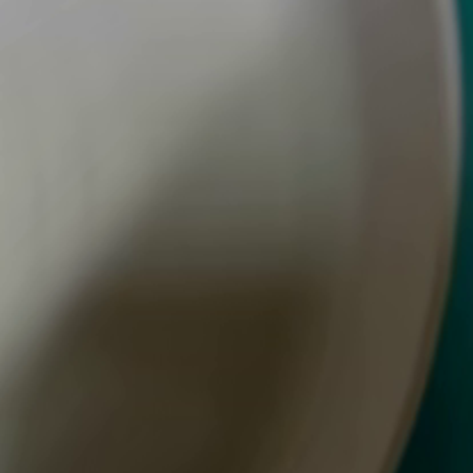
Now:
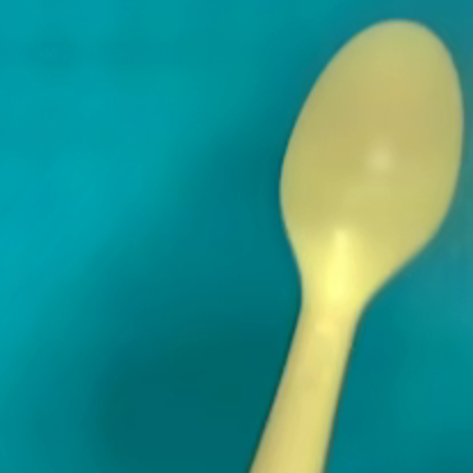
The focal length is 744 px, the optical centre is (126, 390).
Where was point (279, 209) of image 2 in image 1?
out of view
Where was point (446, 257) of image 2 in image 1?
out of view
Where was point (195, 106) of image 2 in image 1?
out of view
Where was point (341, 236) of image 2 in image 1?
out of view
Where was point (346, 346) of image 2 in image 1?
out of view
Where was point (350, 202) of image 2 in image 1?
out of view
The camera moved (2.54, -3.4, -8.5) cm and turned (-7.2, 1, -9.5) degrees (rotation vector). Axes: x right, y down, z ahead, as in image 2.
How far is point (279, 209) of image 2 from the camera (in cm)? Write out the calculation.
Match in image 1: out of view, so can't triangulate
Estimated depth ≈ 16.2 cm
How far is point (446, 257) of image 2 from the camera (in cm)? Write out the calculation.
Match in image 1: out of view, so can't triangulate
Estimated depth ≈ 15.5 cm
